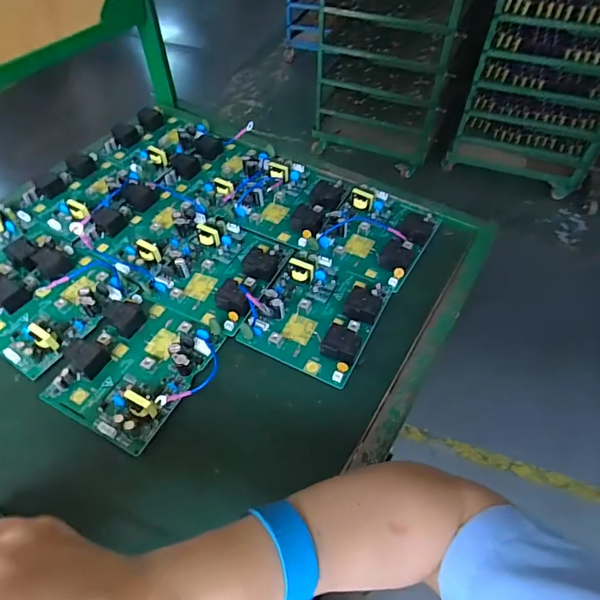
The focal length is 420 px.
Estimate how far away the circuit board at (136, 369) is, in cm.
38.8
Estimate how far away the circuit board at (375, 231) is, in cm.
49.3
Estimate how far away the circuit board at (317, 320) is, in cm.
42.3
